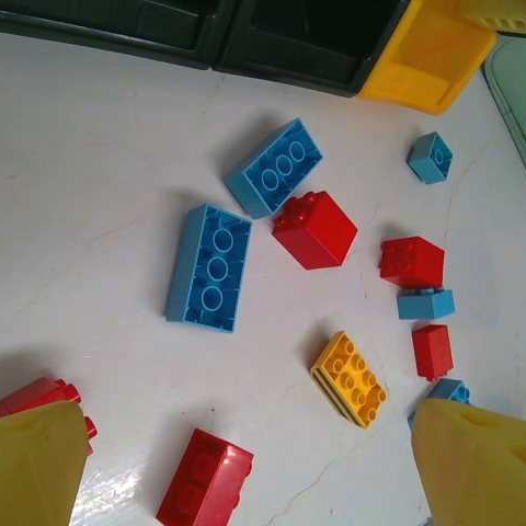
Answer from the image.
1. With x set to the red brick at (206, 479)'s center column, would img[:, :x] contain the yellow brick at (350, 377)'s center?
No
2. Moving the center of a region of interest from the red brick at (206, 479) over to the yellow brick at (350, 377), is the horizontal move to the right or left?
Right
